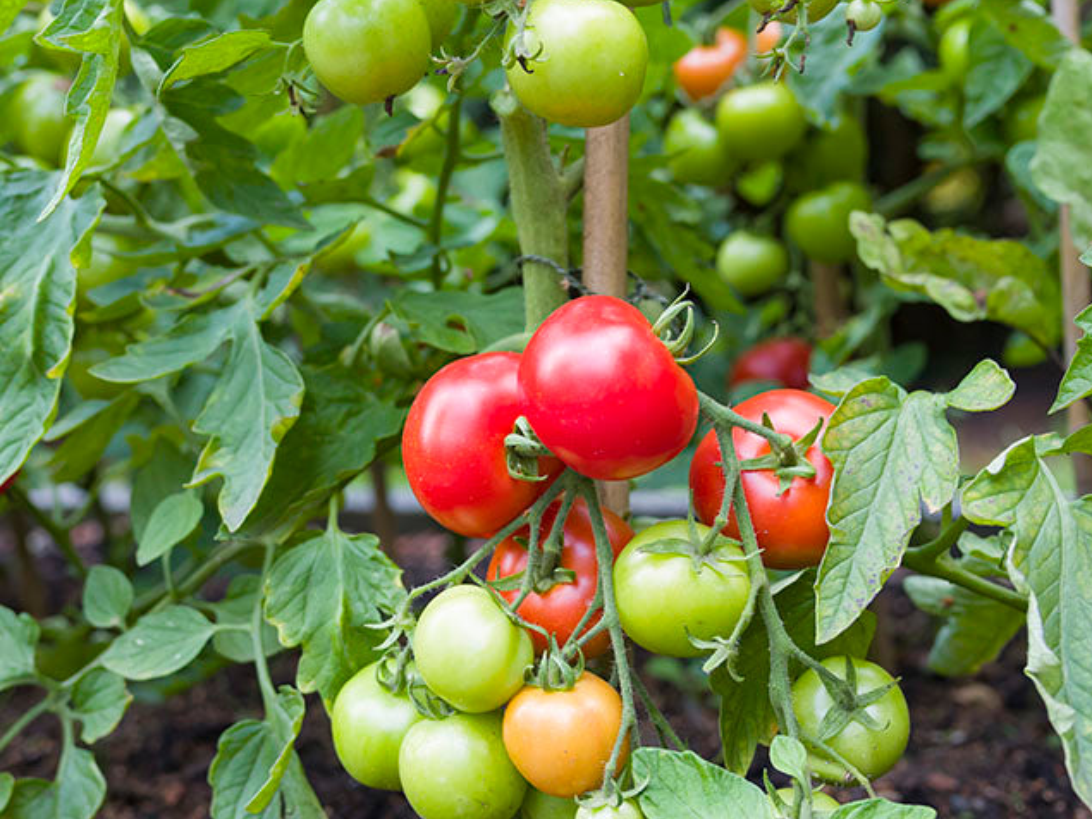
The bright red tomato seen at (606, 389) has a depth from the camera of 69 centimetres.
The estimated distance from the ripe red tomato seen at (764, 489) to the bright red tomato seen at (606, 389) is 8 centimetres.
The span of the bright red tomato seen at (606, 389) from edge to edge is 6 centimetres.
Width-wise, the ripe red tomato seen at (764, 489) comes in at 6 centimetres.
